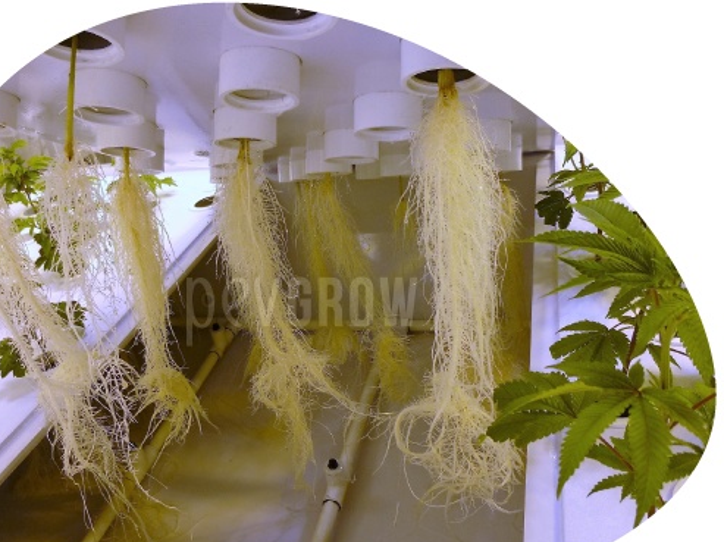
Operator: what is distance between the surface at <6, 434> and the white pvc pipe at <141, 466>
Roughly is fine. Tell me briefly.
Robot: Approximately 21 centimeters.
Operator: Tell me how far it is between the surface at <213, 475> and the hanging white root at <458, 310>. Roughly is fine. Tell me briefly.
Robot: Estimated: 48 centimeters.
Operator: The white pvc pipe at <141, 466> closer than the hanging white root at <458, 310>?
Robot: no
